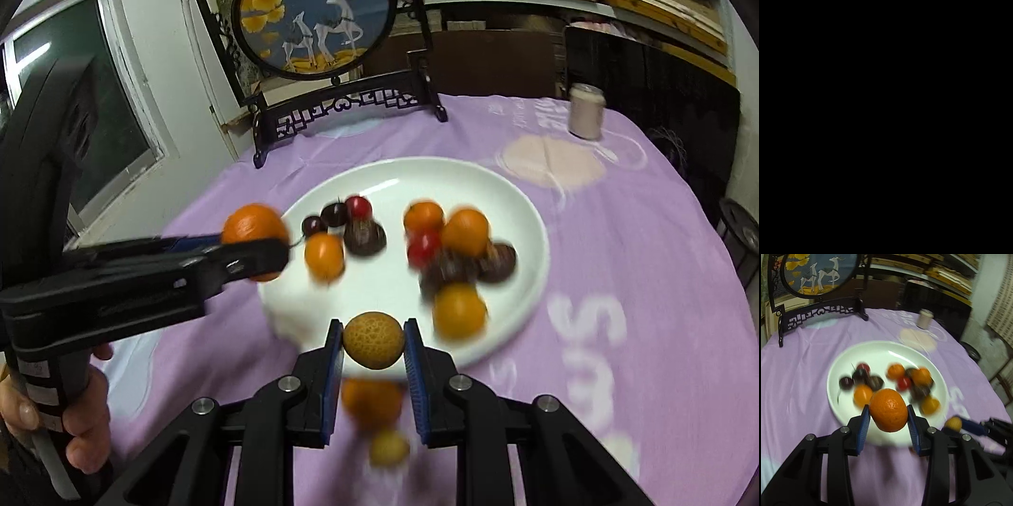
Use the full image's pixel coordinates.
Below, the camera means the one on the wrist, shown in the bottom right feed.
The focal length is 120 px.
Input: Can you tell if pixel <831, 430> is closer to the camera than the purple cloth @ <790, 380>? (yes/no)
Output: Yes
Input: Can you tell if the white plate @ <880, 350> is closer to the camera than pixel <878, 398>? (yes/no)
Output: No
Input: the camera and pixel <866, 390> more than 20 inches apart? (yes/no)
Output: No
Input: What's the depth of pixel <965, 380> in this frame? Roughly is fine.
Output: Roughly 33 centimeters from the viewpoint.
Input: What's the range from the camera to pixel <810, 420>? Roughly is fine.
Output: The camera is 18 centimeters from pixel <810, 420>.
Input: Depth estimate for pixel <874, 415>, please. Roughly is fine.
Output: Looks like 10 centimeters.
